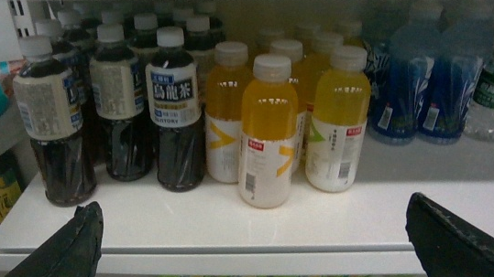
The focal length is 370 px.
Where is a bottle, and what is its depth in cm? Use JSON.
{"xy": [270, 101], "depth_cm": 39.4}
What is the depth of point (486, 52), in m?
0.532
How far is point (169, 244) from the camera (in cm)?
41.2
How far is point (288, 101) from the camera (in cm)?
39.7
